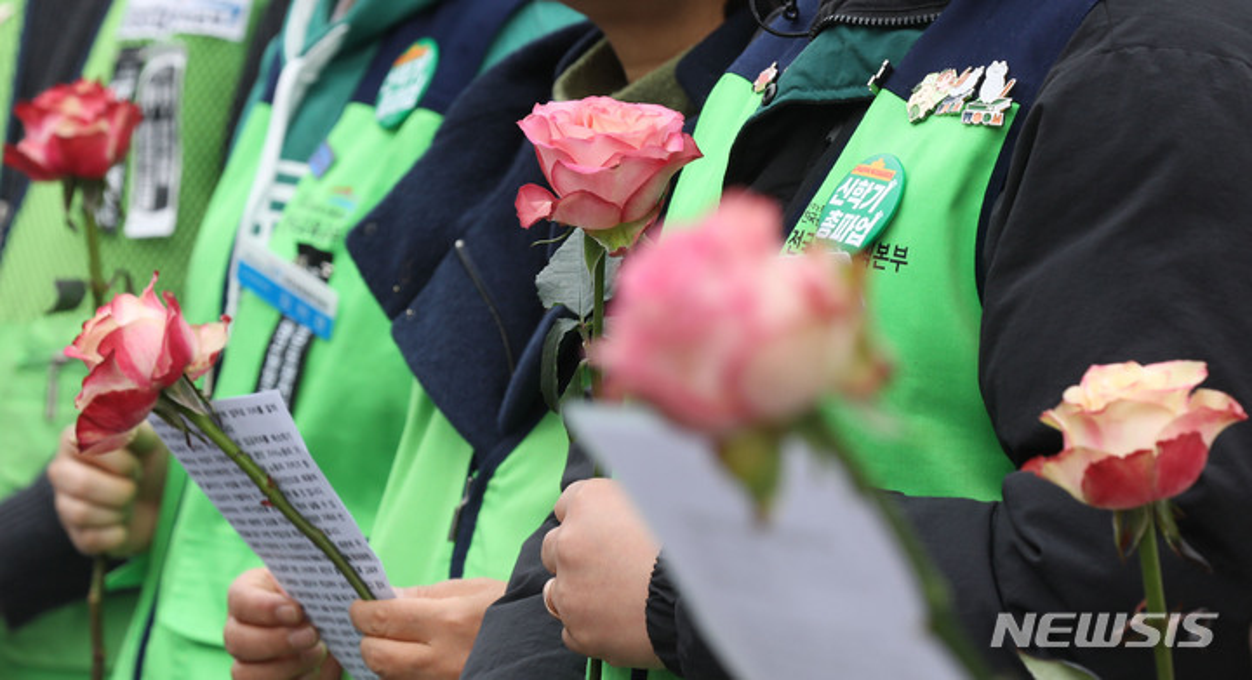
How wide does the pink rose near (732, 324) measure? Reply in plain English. Close to 0.09 m.
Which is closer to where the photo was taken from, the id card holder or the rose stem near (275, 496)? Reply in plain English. That would be the rose stem.
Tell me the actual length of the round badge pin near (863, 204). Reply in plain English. Around 0.06 m long.
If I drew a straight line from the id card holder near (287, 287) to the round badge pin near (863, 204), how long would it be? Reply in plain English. Around 0.85 m.
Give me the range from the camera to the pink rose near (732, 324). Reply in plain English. It's 0.79 m away.
